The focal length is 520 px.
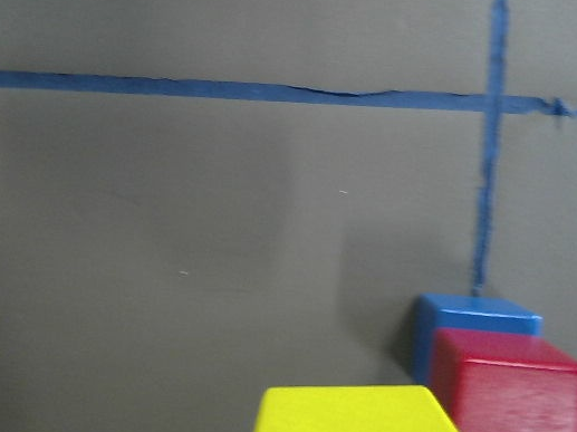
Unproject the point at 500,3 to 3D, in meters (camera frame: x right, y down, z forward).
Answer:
(0.119, -0.119, 0.286)

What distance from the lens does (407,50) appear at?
0.953 feet

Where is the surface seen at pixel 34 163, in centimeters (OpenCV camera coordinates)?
(-14.7, -3.0, 30.8)

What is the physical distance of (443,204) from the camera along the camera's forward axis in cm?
29.0

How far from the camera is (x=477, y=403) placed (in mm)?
204

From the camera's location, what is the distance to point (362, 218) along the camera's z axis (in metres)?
0.29

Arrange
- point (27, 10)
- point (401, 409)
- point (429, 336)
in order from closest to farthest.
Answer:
1. point (401, 409)
2. point (429, 336)
3. point (27, 10)

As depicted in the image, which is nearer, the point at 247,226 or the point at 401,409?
the point at 401,409

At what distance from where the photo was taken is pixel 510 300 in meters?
0.29

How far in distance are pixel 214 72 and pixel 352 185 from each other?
0.10 m

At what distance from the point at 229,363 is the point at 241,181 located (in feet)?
0.34

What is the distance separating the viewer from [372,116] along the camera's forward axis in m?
0.29

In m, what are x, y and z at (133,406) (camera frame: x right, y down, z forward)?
(-0.090, 0.111, 0.304)

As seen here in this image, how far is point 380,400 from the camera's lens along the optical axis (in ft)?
0.46

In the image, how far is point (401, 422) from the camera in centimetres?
12.9

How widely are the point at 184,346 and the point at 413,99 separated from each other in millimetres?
193

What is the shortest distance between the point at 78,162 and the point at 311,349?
17.3 cm

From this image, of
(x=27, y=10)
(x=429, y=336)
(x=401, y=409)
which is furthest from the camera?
(x=27, y=10)

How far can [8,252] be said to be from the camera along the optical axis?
309 millimetres

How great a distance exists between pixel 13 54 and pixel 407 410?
0.30m

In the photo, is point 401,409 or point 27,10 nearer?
point 401,409

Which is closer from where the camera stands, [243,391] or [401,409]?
[401,409]
